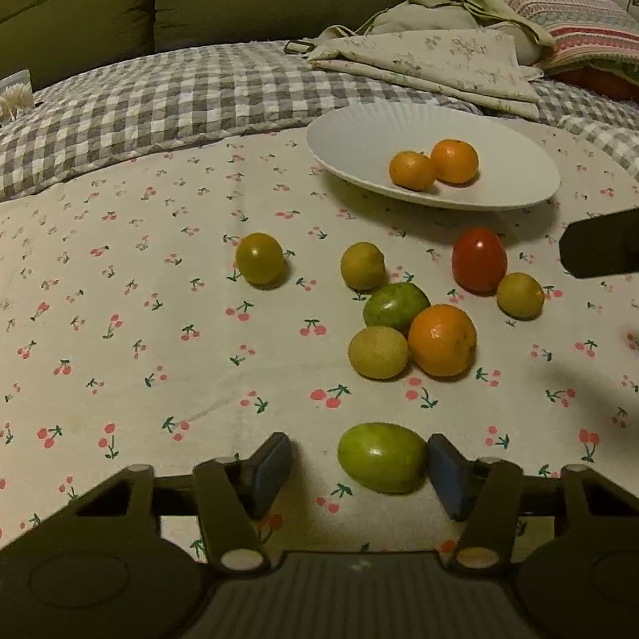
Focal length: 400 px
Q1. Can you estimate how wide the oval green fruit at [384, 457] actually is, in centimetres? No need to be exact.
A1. 3 cm wide.

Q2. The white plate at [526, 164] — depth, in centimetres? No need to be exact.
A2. The white plate at [526, 164] sits about 31 cm away.

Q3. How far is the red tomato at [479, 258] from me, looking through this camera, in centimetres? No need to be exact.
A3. Roughly 22 cm from the viewpoint.

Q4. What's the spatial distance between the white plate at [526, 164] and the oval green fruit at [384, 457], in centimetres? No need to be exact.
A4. Straight line: 30 cm.

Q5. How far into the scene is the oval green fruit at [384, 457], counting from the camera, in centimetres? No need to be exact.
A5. Roughly 14 cm from the viewpoint.

